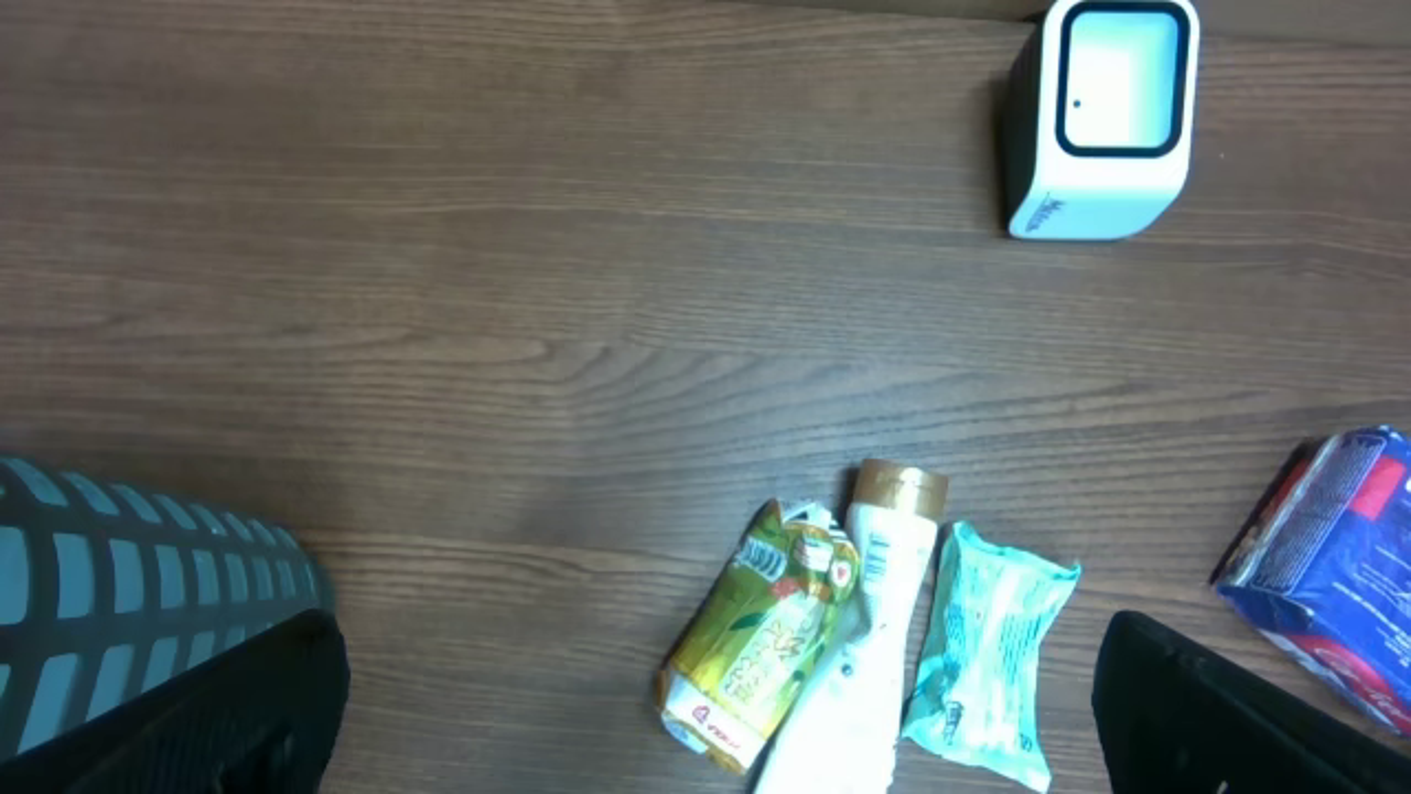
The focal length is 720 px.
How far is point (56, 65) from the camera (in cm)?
47.5
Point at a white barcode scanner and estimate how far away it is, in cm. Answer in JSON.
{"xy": [1099, 102], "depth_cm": 40.2}
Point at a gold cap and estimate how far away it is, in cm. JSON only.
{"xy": [894, 486], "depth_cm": 37.6}
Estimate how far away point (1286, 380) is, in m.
0.445
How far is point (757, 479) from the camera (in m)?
0.425
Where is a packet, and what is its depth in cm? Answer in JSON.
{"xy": [752, 647], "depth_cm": 36.2}
